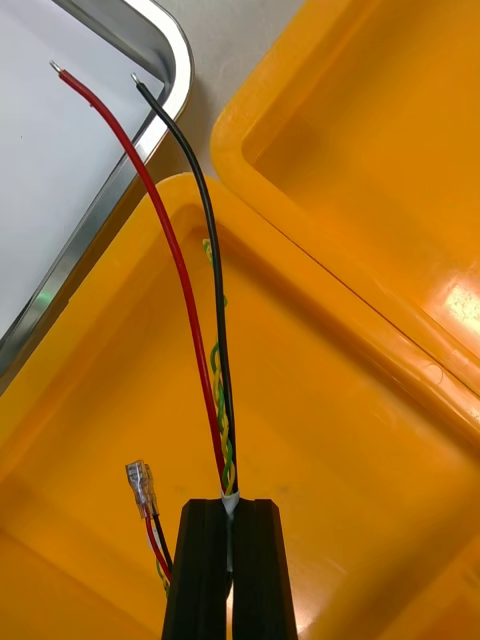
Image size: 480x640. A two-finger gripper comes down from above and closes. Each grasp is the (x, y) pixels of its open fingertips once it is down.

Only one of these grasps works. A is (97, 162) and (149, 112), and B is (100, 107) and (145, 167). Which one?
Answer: A

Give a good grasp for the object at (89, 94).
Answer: [[86, 127], [118, 94]]

